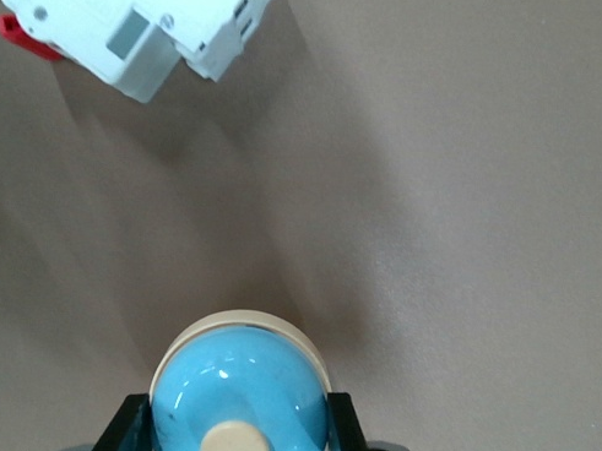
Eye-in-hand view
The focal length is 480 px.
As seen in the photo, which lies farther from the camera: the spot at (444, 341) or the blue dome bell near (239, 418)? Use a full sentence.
Of the spot at (444, 341) and the blue dome bell near (239, 418), the camera is farther from the spot at (444, 341).
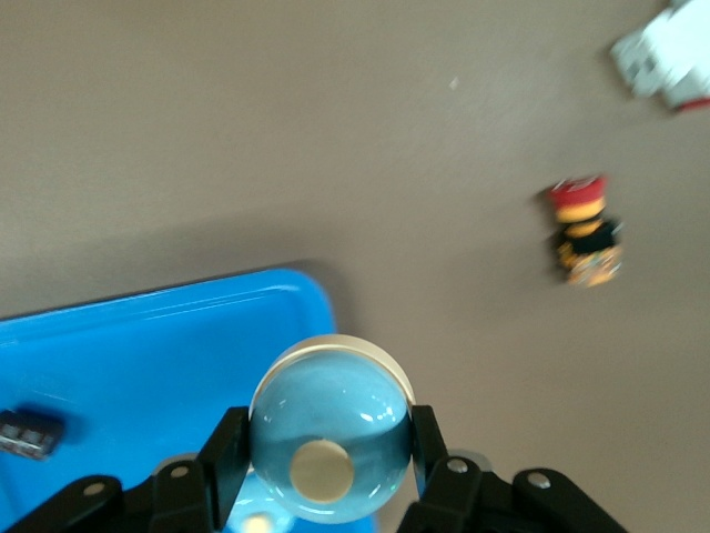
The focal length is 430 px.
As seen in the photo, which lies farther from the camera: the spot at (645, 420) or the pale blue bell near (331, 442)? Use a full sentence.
Of the spot at (645, 420) and the pale blue bell near (331, 442), the camera is farther from the spot at (645, 420).
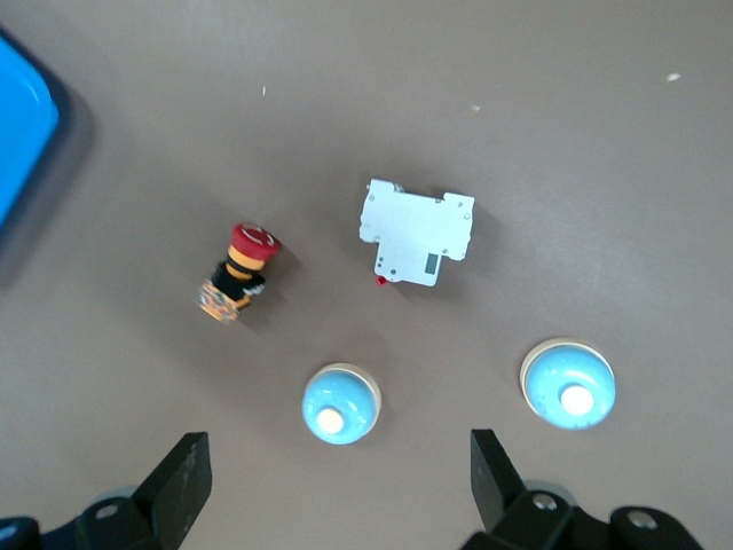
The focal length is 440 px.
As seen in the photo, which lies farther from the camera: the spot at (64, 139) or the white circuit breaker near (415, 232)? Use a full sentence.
Of the spot at (64, 139) and the white circuit breaker near (415, 232), the camera is farther from the spot at (64, 139).
